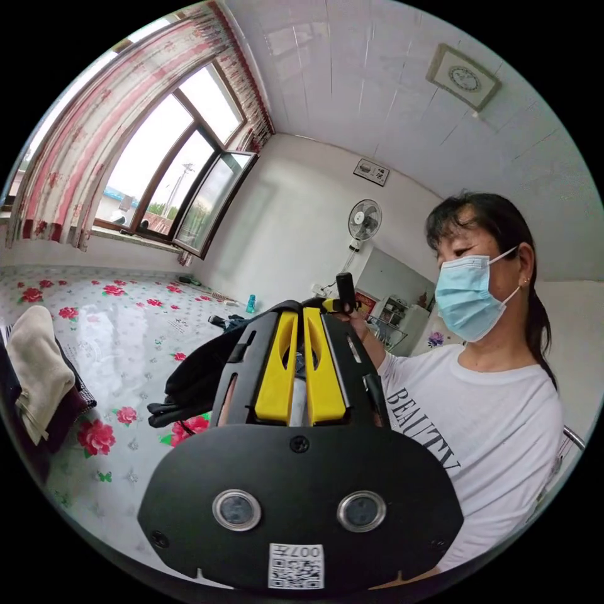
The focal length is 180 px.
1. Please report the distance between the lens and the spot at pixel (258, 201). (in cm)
Approximately 213.1 centimeters.
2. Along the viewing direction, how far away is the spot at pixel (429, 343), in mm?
About 2494 millimeters.
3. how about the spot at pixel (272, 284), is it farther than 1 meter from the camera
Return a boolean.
true
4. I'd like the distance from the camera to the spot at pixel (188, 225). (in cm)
Estimated at 194.6 centimeters.
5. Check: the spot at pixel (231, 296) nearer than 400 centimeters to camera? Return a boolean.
true
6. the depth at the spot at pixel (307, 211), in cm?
Roughly 209.6 centimeters from the viewpoint.
